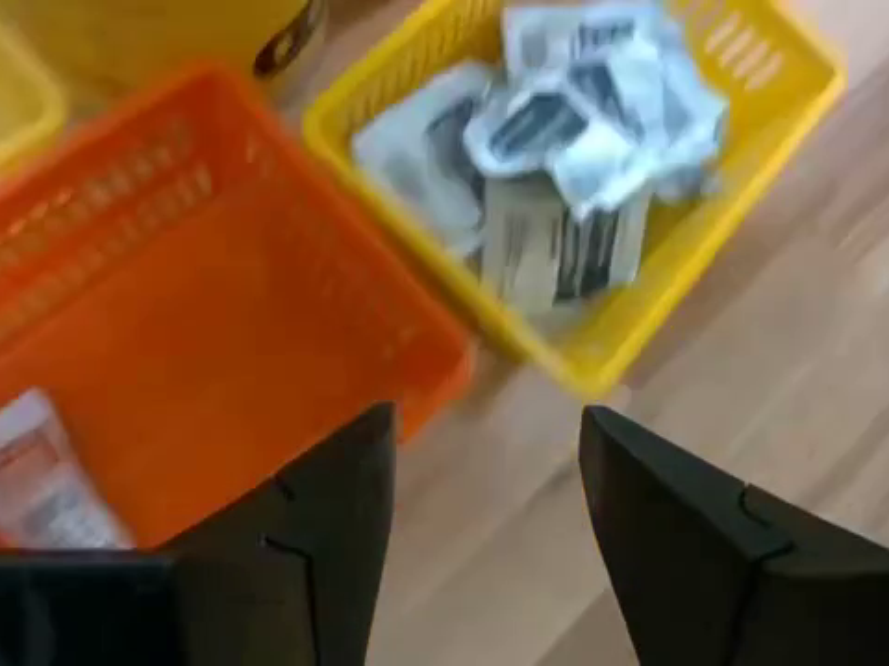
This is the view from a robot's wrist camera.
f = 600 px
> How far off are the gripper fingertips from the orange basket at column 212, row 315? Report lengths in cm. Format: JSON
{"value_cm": 13.0}
